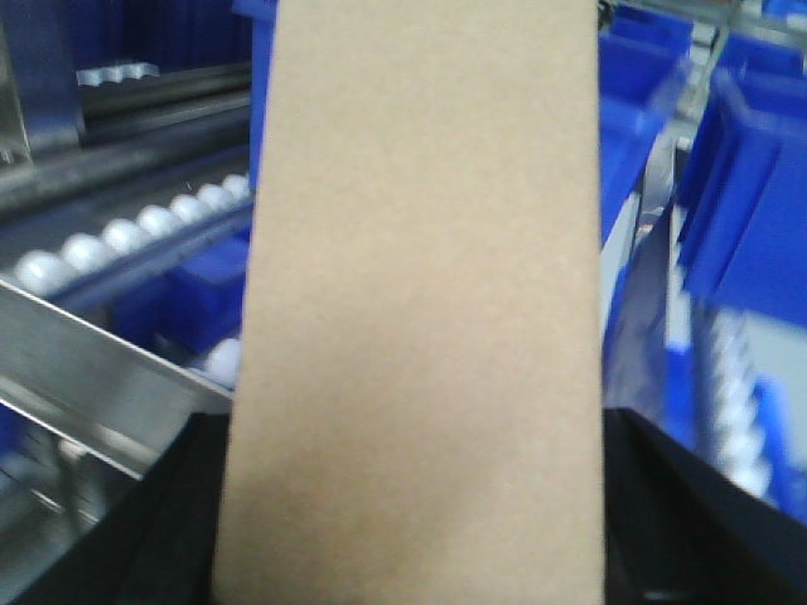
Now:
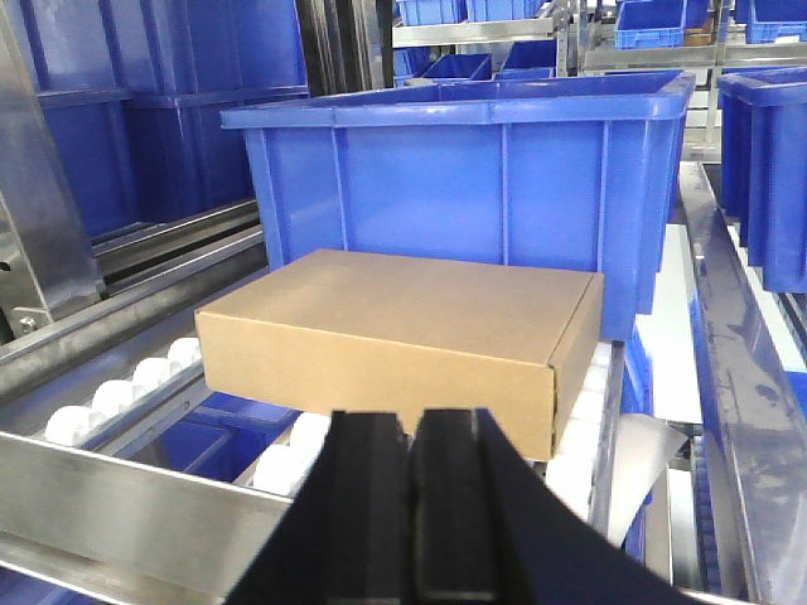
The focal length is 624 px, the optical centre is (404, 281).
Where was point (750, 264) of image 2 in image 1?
[680, 262]
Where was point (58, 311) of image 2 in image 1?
[38, 152]
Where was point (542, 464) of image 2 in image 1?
hidden
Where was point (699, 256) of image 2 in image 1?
[638, 241]
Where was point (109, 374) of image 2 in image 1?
[79, 223]
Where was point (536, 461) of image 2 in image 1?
hidden
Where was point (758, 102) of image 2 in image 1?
[732, 126]
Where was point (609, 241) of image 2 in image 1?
hidden
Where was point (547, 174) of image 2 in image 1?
hidden
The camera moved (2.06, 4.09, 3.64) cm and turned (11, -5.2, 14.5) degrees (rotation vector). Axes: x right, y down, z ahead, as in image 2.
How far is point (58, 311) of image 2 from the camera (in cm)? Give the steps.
In image 1: (38, 152)
Lens distortion: small
Corrected for the turn = (38, 152) rotated by (-11, 5.2, -14.5) degrees = (108, 359)
Disparity in x = 108 - 58 = 50 px
Pixels from centre = 108 - 404 = -296 px
Depth = (focal length · move right - pixels from centre · move ahead) / disparity = (624 · 2.06 - (-296) · 3.64) / 50 = (1285.44 - (-1077.44)) / 50 = 2362.88 / 50 = 47.3 cm
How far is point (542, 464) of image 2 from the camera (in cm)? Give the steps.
In image 1: hidden, so can't triangulate
Estimated depth ≈ 34.0 cm
